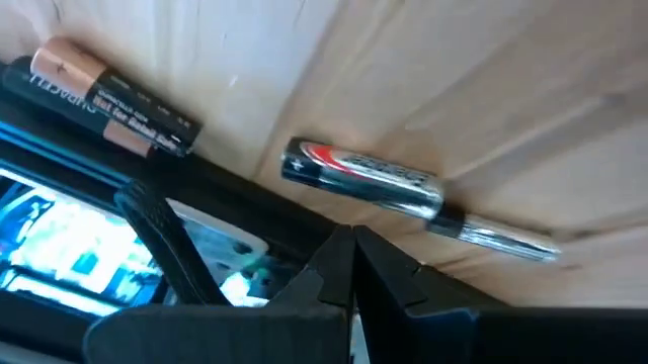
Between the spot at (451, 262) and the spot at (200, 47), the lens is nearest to the spot at (200, 47).
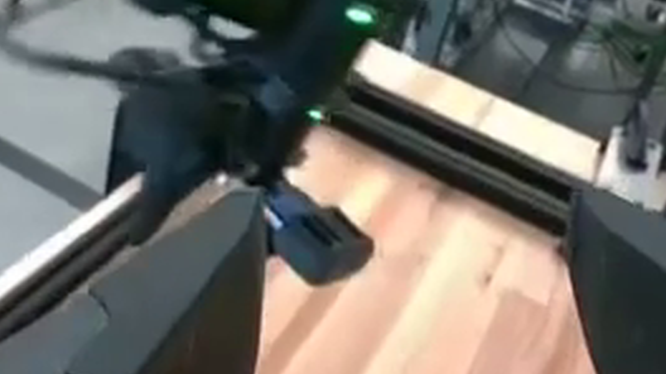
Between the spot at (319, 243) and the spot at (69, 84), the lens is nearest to the spot at (319, 243).
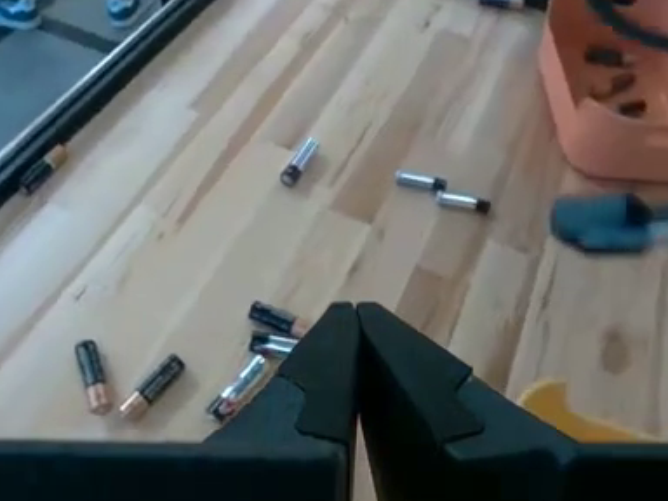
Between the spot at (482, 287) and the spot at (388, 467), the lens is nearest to the spot at (388, 467).
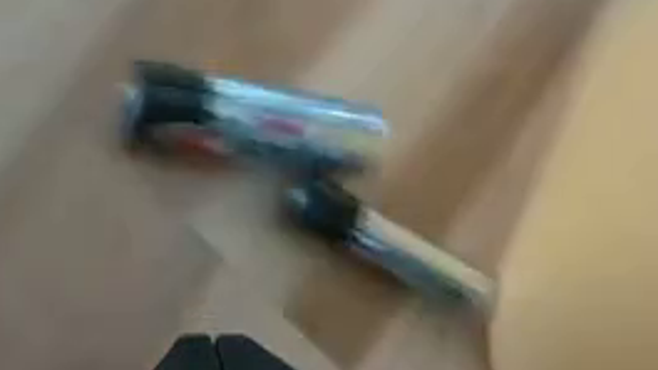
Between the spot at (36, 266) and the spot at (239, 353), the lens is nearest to the spot at (239, 353).
